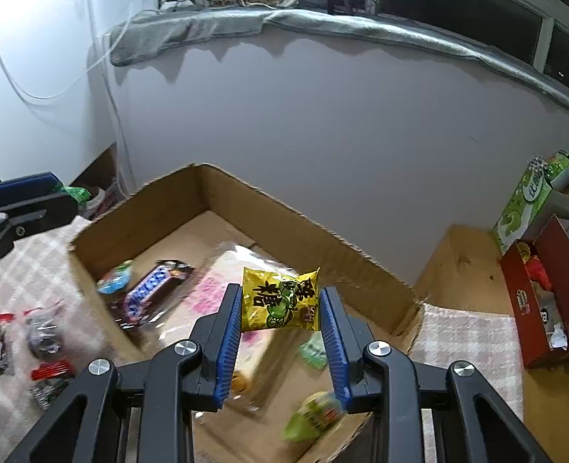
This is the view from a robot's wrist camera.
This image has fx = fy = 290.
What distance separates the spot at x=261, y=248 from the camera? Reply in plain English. It's about 286 mm away.
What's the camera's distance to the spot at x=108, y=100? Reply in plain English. Close to 609 mm.
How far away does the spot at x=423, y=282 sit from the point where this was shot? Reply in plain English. It's 780 mm away.
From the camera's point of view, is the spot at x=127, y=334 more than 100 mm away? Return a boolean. True
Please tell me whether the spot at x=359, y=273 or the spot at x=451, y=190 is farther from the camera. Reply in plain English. It's the spot at x=451, y=190.
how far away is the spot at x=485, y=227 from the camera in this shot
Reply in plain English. That's 661 mm.
